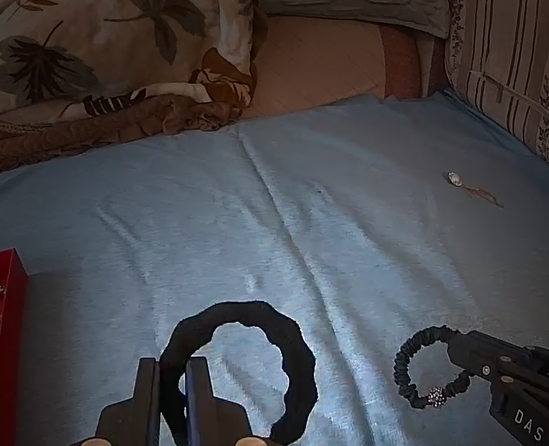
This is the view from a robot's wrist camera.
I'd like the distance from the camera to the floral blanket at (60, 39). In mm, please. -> 417 mm
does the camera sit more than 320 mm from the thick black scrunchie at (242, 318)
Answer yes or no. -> No
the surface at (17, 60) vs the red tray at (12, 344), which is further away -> The surface at (17, 60)
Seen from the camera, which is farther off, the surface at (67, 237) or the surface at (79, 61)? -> The surface at (79, 61)
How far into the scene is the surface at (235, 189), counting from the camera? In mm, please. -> 435 mm
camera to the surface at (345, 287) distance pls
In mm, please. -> 336 mm
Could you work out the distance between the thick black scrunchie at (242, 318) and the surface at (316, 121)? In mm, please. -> 492 mm
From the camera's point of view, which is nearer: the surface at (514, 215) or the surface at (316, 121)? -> The surface at (514, 215)
